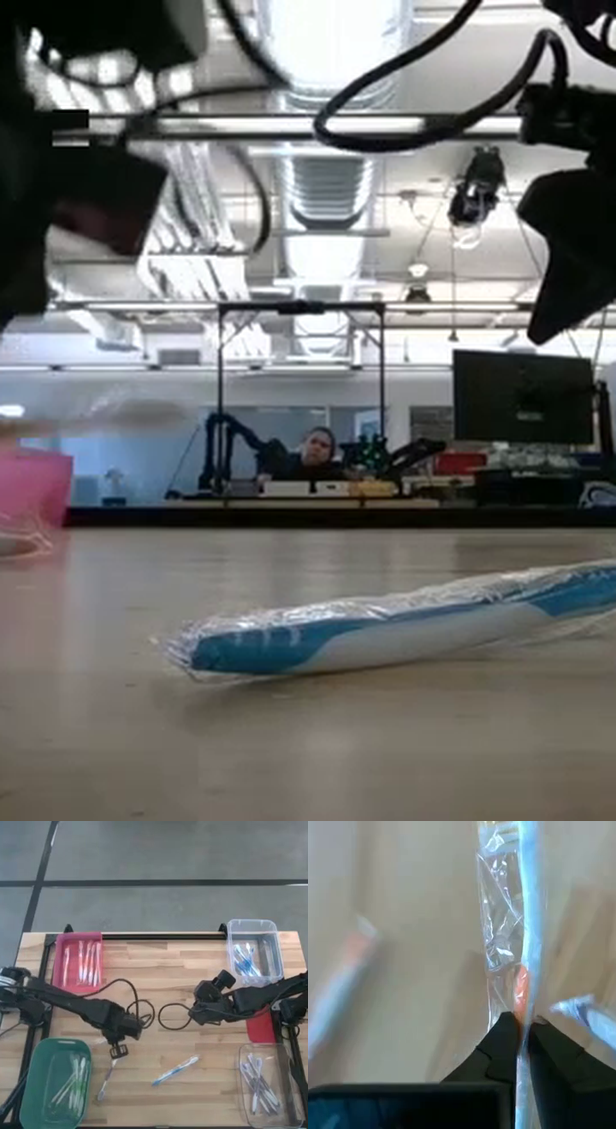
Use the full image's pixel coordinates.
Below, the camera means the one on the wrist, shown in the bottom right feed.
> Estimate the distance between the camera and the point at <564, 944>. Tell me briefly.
I'd say 13.8 centimeters.
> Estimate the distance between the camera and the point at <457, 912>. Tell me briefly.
I'd say 13.9 centimeters.
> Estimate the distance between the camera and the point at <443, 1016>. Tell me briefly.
I'd say 15.5 centimeters.
